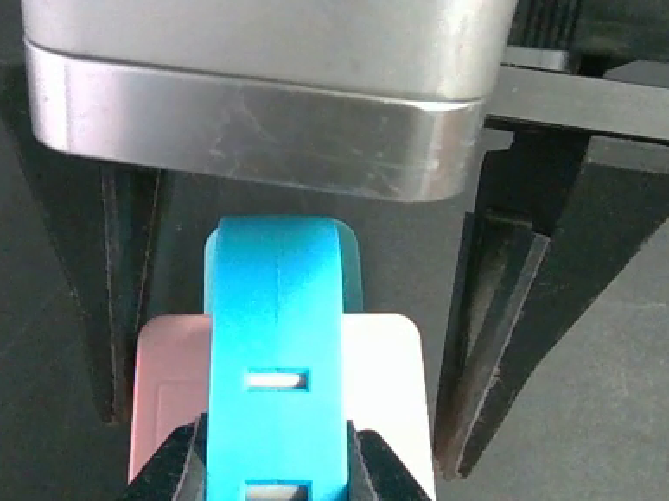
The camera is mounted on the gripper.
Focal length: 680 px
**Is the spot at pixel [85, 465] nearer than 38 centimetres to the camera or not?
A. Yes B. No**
A. Yes

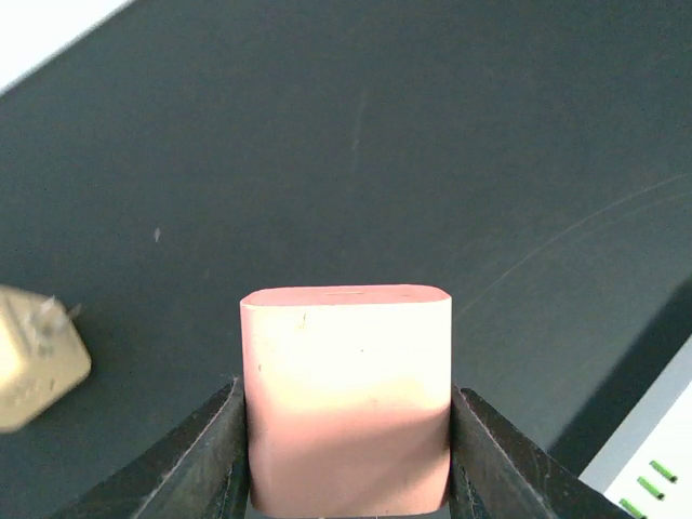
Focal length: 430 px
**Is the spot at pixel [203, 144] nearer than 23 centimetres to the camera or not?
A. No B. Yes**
A. No

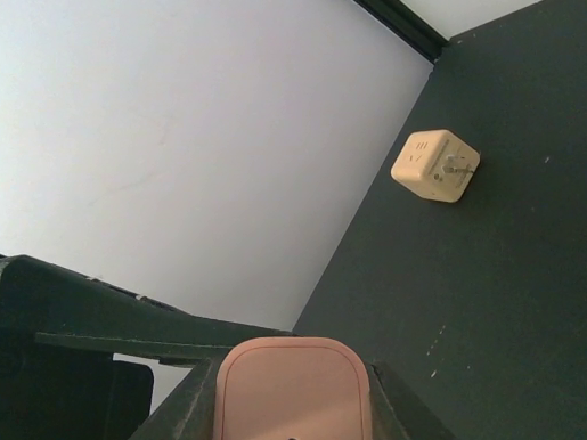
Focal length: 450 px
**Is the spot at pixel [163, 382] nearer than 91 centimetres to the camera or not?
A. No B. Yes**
B. Yes

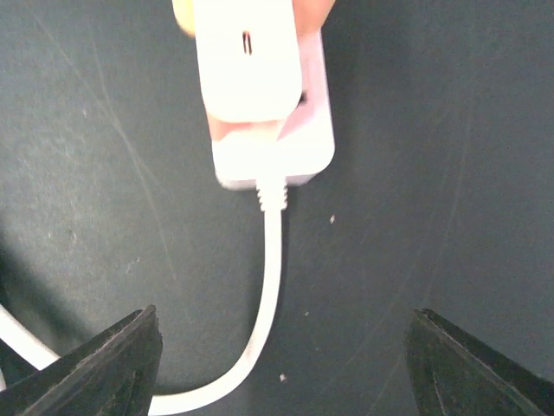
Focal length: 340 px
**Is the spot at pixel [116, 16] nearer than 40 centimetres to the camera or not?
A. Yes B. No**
A. Yes

